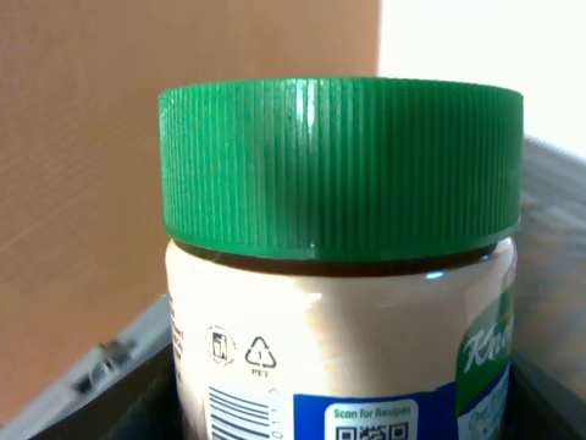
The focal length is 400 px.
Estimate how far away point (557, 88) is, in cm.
43.3
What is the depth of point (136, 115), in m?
0.341
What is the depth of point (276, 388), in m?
0.061
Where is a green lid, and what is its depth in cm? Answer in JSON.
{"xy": [324, 169], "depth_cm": 5.7}
